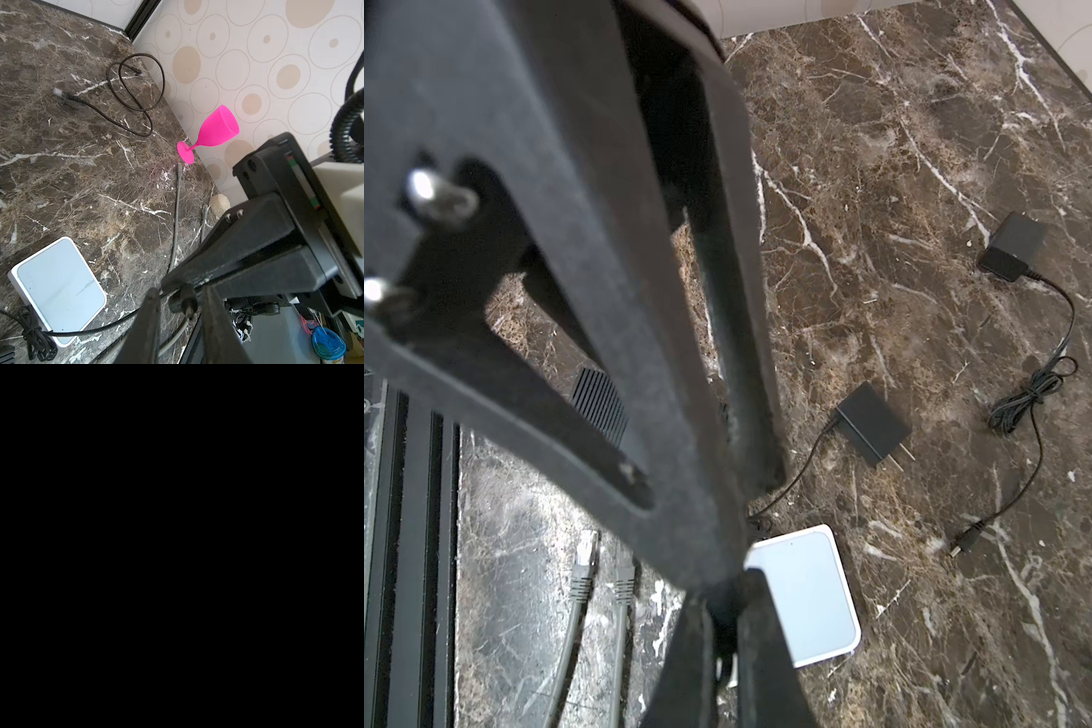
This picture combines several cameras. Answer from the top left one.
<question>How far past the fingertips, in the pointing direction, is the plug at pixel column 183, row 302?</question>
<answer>0.8 centimeters</answer>
